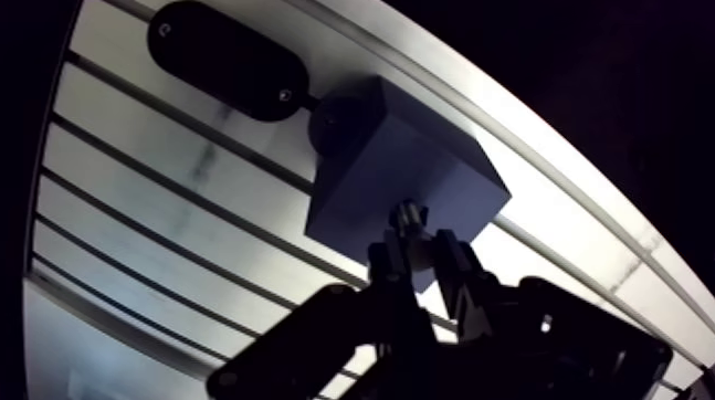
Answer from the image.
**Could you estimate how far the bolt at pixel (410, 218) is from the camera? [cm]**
19.0

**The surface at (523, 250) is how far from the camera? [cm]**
30.1

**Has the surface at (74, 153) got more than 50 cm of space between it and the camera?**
No

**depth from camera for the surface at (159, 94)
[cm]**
24.1

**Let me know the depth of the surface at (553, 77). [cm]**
24.0

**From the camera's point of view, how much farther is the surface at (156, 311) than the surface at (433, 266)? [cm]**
16.3

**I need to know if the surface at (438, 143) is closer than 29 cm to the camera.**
Yes

